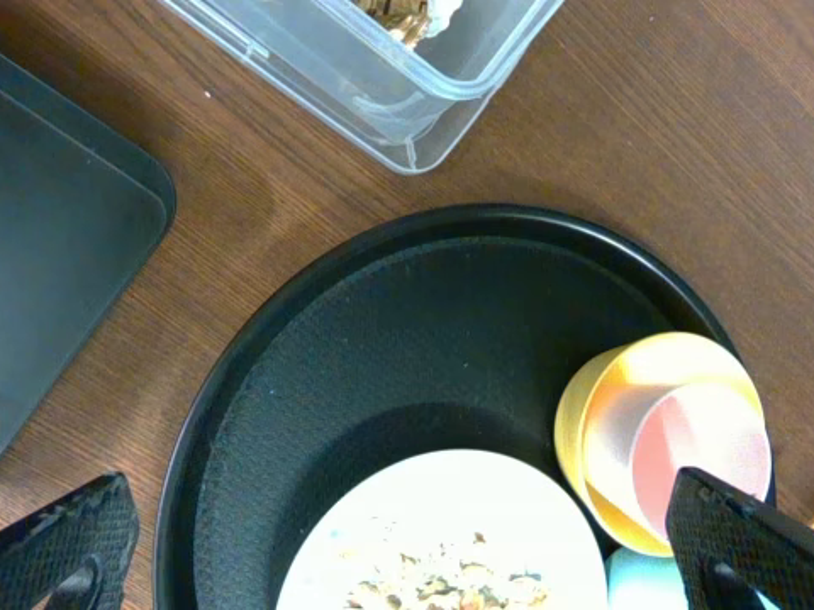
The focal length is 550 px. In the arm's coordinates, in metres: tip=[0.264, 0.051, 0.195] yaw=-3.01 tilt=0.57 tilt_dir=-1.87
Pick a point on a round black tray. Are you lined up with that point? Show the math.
Round black tray: pixel (411, 353)
Going straight down, the gripper lands at: (305, 390)
Error right in the image ≈ 0.058 m
Error up in the image ≈ 0.020 m
Image right, in the arm's axes = (cos(yaw), sin(yaw)) = (cos(-3.01), sin(-3.01)) = (-0.991, -0.131)
Image up, in the arm's axes = (-sin(yaw), cos(yaw)) = (0.131, -0.991)
Move = error right × image right + error up × image up = 0.058 × (-0.991, -0.131) + 0.020 × (0.131, -0.991) = (-0.055, -0.027) m
New position = tip + move = (0.264, 0.051) + (-0.055, -0.027) = (0.209, 0.024) m
Distance to move = √((-0.055)² + (-0.027)²) = 0.061 m
Lined up (within 0.02 m)? 0.061 ≥ 0.02, so no
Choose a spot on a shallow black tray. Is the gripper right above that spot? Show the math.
Shallow black tray: pixel (19, 204)
Going straight down, the gripper lands at: (305, 390)
Error right in the image ≈ -0.137 m
Error up in the image ≈ 0.091 m
Image right, in the arm's axes = (cos(yaw), sin(yaw)) = (cos(-3.01), sin(-3.01)) = (-0.991, -0.131)
Image up, in the arm's axes = (-sin(yaw), cos(yaw)) = (0.131, -0.991)
Move = error right × image right + error up × image up = -0.137 × (-0.991, -0.131) + 0.091 × (0.131, -0.991) = (0.148, -0.072) m
New position = tip + move = (0.264, 0.051) + (0.148, -0.072) = (0.412, -0.021) m
Distance to move = √(0.148² + (-0.072)²) = 0.165 m
Lined up (within 0.02 m)? 0.165 ≥ 0.02, so no
